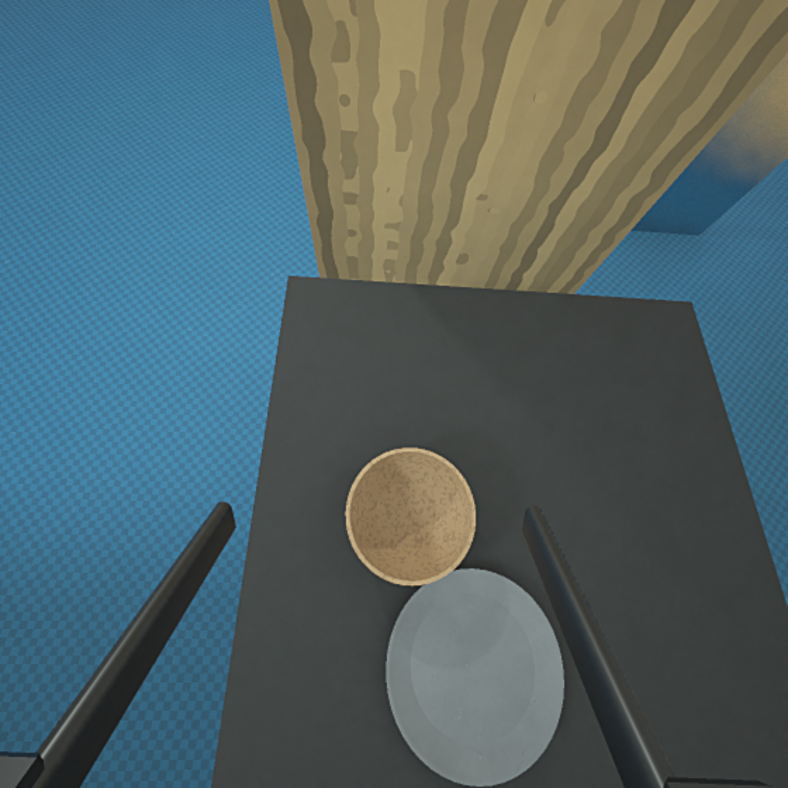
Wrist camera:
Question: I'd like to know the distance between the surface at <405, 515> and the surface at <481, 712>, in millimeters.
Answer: 183 millimeters

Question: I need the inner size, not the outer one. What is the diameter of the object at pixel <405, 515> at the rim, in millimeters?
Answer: 114 millimeters

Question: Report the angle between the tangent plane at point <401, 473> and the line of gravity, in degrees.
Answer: 38 deg

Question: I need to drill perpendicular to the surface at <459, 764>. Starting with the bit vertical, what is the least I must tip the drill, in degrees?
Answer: 24 deg

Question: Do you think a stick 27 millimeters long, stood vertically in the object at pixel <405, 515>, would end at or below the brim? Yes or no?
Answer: yes

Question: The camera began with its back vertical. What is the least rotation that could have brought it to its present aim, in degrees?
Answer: 69 deg

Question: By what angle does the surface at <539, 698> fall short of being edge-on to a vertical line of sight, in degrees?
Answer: 69 deg

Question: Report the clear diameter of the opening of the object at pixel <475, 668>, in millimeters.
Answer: 162 millimeters

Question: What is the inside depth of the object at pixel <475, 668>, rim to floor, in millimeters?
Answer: 9 millimeters

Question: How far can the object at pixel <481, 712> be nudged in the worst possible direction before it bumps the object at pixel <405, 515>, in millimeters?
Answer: 18 millimeters

